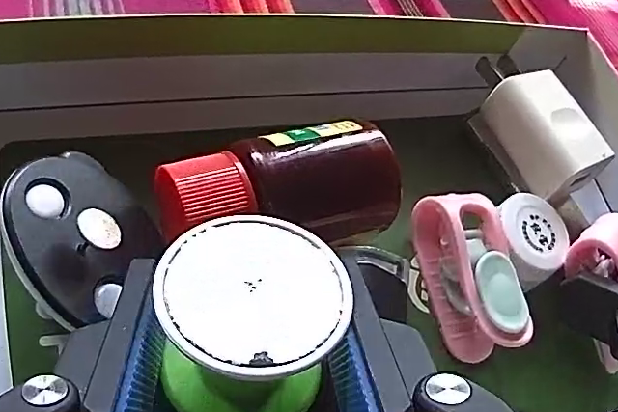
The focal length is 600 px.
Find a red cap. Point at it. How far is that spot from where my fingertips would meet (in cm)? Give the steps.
Where the fingertips would meet: at (238, 278), depth ≈ 13.1 cm
Red cap: at (200, 188), depth ≈ 13.1 cm
Ahead = object depth - fingertip depth = 13.1 - 13.1 = 0.0 cm
Right of the fingertips ≈ -0.8 cm
Down from the fingertips ≈ -2.0 cm
Straight-line distance = √(ahead² + right² + down²) = √(0.0² + (-0.8)² + (-2.0)²) = 2.2 cm
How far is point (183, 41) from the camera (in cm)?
16.2
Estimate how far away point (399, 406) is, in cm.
7.5
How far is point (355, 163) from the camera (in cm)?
14.4
